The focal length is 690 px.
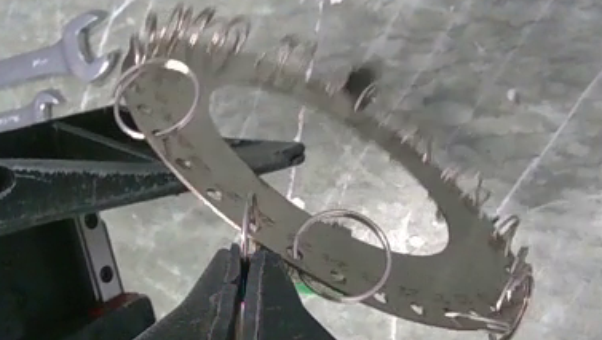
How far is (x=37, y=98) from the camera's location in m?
0.528

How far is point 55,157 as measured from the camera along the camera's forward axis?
21.0cm

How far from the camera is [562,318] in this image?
35.1cm

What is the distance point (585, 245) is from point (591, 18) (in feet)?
0.354

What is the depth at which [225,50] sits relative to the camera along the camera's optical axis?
0.190 metres

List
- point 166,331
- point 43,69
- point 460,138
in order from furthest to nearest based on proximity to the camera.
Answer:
point 43,69 > point 460,138 > point 166,331

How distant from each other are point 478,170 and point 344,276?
21.2 centimetres

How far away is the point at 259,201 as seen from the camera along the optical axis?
0.562ft

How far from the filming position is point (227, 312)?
103mm

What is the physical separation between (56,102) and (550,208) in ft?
1.185

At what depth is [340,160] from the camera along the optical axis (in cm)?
40.2

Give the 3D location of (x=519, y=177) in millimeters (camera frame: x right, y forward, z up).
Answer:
(110, 352, -4)

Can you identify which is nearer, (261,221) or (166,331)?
(166,331)

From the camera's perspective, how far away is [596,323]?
34.3 centimetres

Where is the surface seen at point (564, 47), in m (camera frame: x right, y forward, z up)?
(0.125, 0.332, 0.058)

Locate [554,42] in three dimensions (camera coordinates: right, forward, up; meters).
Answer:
(0.121, 0.334, 0.061)

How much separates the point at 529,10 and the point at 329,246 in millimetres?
220

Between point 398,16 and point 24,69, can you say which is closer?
point 398,16

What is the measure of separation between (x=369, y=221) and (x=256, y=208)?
23.3 cm

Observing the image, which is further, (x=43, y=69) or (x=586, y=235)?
(x=43, y=69)

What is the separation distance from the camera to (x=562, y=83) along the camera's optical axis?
33.5cm

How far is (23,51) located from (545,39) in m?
0.390

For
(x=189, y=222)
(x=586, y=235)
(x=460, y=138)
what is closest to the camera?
(x=586, y=235)
